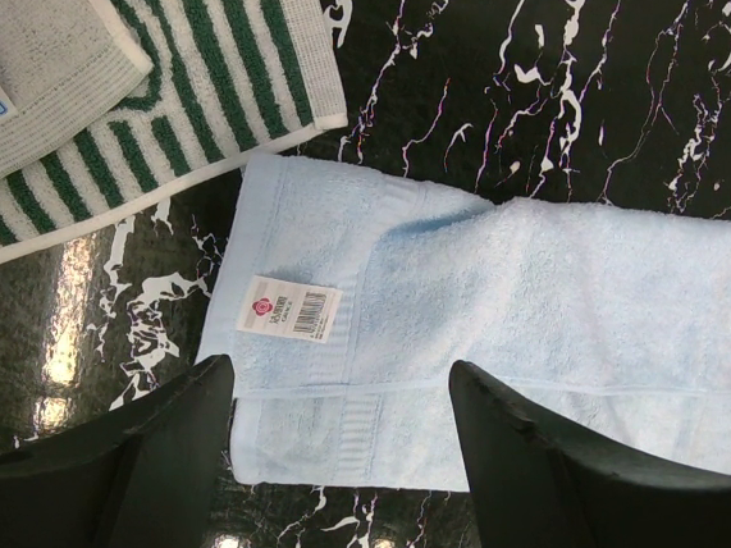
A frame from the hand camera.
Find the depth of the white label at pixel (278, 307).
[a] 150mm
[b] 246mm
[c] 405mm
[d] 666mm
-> [b]
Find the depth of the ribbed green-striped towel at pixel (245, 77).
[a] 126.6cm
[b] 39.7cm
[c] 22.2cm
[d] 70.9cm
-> [c]
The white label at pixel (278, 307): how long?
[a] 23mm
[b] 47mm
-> [b]
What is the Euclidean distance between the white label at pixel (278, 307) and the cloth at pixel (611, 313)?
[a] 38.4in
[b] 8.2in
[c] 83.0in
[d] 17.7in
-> [b]
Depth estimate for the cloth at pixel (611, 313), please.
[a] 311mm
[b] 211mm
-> [a]
